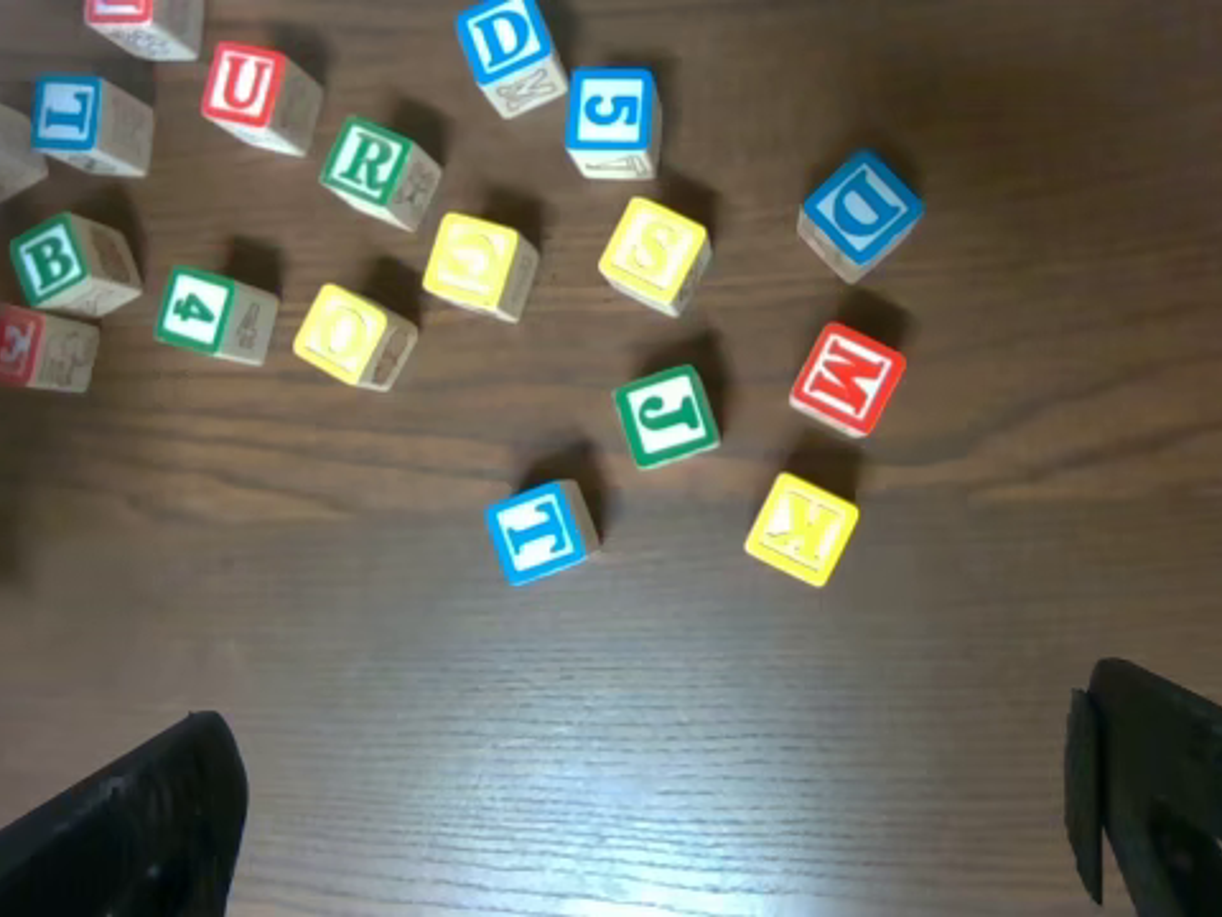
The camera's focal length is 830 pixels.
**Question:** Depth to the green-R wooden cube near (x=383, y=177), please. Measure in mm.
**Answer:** 307 mm.

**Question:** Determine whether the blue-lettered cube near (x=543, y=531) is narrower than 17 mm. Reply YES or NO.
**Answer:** NO.

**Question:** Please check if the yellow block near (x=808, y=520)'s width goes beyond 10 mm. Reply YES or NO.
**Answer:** YES.

